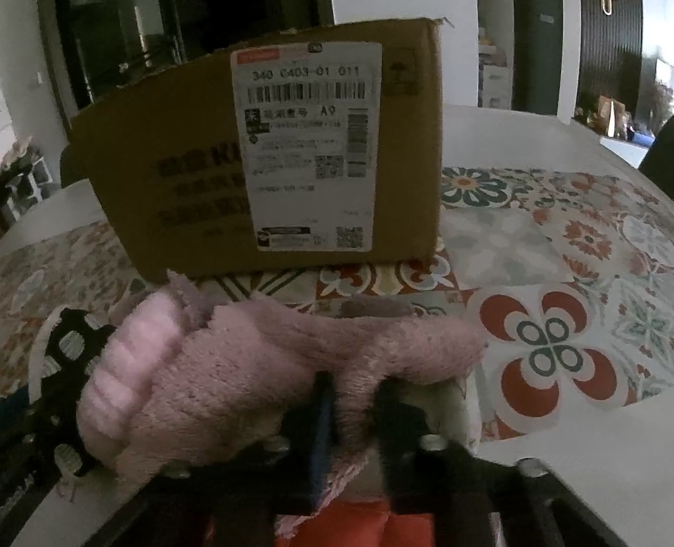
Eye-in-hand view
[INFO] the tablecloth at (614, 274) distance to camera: 186 millimetres
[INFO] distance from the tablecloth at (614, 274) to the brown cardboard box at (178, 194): 316 millimetres
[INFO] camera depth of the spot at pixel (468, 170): 328 millimetres
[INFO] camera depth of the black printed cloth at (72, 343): 139 millimetres
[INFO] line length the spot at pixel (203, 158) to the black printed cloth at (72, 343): 131 millimetres
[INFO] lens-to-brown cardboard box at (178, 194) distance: 186 millimetres
